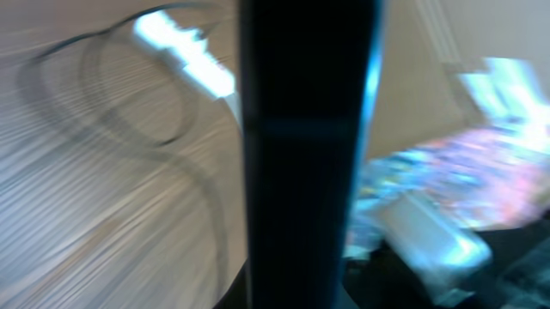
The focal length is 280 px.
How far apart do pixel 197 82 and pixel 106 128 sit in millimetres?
225

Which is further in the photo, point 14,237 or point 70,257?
point 70,257

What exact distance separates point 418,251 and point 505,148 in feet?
3.267

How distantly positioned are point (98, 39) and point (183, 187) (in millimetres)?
269

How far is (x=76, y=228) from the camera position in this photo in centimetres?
33.0

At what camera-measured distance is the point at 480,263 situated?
10.8 cm

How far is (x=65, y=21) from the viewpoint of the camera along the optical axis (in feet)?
1.316

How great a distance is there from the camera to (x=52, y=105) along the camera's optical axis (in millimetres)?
353

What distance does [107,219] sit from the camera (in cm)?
36.0

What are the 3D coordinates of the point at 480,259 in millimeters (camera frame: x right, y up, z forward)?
(80, -41, 108)

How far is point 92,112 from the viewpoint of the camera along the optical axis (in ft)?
1.277

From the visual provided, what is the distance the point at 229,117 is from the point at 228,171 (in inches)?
5.22

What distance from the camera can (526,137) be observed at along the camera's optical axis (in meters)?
0.828

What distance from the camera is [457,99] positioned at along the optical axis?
836 mm

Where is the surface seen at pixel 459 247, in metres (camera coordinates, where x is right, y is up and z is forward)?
(0.072, -0.037, 0.109)

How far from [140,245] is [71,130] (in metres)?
0.176

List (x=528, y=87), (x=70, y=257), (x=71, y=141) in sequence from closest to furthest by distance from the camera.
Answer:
(x=70, y=257)
(x=71, y=141)
(x=528, y=87)

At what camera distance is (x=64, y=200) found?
12.96 inches

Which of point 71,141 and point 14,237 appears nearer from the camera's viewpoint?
point 14,237

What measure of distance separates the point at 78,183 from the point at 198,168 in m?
0.191

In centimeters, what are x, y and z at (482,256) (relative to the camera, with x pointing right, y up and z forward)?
(8.1, -4.0, 10.9)

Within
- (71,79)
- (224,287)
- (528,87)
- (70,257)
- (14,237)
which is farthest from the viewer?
(528,87)

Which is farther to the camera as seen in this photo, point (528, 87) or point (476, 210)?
point (476, 210)
